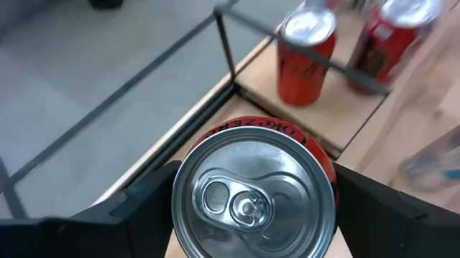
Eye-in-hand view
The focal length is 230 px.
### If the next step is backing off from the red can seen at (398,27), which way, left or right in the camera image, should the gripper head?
Left.

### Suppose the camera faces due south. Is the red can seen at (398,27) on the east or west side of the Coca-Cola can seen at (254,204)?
West.

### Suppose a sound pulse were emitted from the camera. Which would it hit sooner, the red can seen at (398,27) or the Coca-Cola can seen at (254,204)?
The Coca-Cola can.

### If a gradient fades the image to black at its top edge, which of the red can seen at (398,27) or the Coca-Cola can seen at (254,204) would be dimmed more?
The red can.

